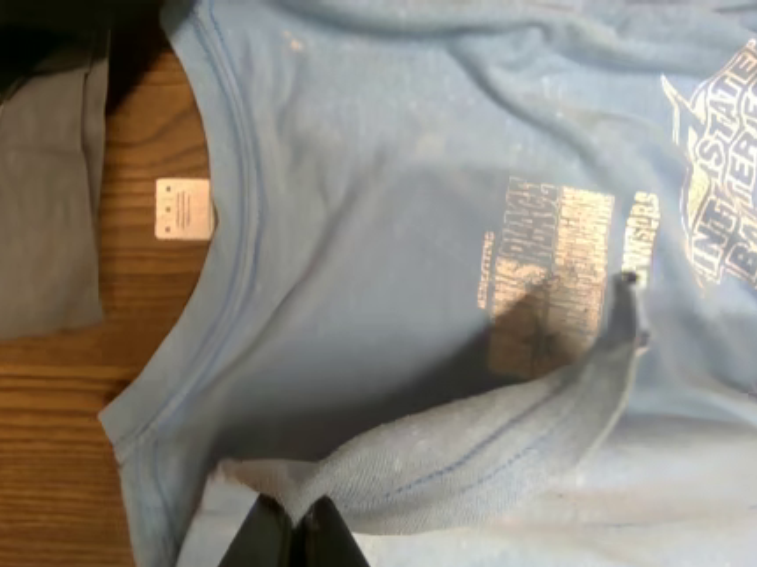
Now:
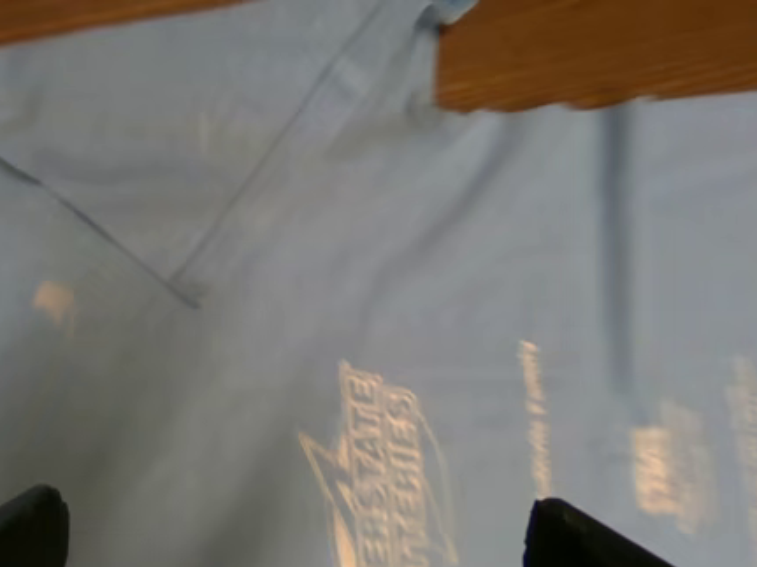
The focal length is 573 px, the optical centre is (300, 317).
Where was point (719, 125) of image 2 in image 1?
out of view
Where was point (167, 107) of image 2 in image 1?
out of view
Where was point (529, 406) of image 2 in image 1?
out of view
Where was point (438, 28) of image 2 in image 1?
out of view
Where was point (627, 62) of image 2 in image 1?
out of view
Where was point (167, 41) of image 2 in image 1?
out of view
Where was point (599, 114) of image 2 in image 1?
out of view
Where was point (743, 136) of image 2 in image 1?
out of view
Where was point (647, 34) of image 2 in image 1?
out of view
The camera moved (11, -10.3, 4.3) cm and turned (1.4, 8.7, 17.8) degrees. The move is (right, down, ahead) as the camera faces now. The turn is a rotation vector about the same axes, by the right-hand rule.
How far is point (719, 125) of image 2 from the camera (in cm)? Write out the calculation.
Same point in image 1: out of view, so can't triangulate
Depth by eye ~ 29.4 cm
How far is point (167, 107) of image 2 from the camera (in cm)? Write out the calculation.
Same point in image 1: out of view, so can't triangulate
Depth by eye ~ 23.7 cm
